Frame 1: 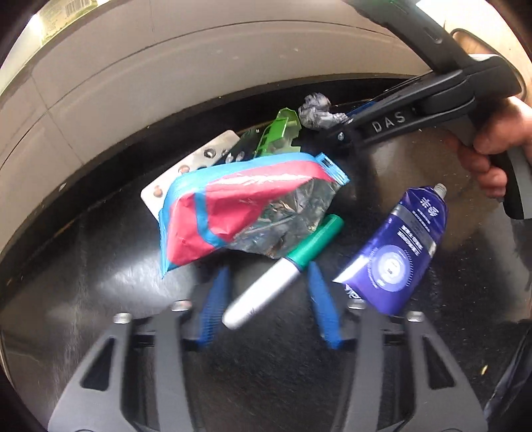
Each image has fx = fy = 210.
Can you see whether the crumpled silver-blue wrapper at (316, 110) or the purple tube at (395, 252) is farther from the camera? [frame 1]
Looking at the crumpled silver-blue wrapper at (316, 110) and the purple tube at (395, 252), the one further back is the crumpled silver-blue wrapper.
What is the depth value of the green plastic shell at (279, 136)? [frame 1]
The green plastic shell at (279, 136) is at a depth of 0.153 meters.
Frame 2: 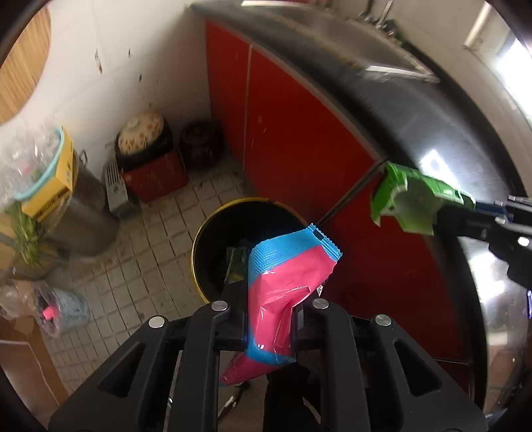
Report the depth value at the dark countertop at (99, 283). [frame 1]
Seen from the camera, the dark countertop at (99, 283) lies at a depth of 0.127 meters.
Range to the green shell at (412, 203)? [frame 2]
The green shell at (412, 203) sits 0.090 meters from the camera.
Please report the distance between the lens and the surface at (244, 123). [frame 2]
Measured from the camera, the surface at (244, 123) is 0.609 meters away.
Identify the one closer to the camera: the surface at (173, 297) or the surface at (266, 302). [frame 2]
Looking at the surface at (173, 297) and the surface at (266, 302), what sits nearer the lens is the surface at (266, 302).
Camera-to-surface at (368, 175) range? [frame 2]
The distance from the camera to the surface at (368, 175) is 0.266 meters.
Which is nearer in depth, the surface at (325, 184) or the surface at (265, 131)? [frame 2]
Checking the surface at (325, 184) against the surface at (265, 131), the one with less depth is the surface at (325, 184).
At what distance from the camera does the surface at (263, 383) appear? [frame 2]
The camera's distance to the surface at (263, 383) comes out to 0.650 meters.
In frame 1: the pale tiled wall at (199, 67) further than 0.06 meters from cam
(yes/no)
Yes.
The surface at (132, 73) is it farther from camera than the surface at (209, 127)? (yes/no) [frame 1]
No.
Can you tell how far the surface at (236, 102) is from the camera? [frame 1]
The camera's distance to the surface at (236, 102) comes out to 0.185 meters.
